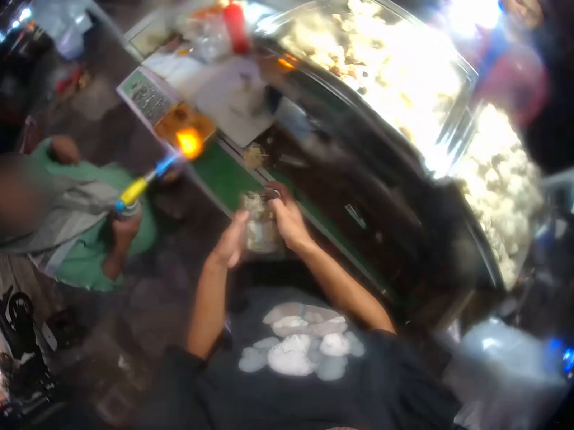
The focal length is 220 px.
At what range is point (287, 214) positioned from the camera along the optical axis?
42.5 cm

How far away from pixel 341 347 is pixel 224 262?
0.288 metres

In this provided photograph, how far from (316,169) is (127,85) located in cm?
85.9

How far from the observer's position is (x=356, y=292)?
0.402m

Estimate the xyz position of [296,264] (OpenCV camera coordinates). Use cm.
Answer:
(2.7, 13.0, 57.4)

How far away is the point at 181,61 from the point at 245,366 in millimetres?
984

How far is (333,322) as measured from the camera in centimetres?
32.9

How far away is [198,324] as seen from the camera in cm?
38.6

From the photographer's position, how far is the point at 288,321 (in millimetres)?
372

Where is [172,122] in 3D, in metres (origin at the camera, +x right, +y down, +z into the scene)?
(-0.383, -0.314, 0.624)

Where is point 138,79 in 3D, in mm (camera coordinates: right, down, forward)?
(-618, -576, 635)

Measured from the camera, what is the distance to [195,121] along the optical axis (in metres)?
0.592

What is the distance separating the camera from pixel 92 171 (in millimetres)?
519

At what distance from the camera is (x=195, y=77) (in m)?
0.628

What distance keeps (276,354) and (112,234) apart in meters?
0.575

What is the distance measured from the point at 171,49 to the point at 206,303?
989 millimetres

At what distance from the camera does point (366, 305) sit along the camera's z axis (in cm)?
39.0
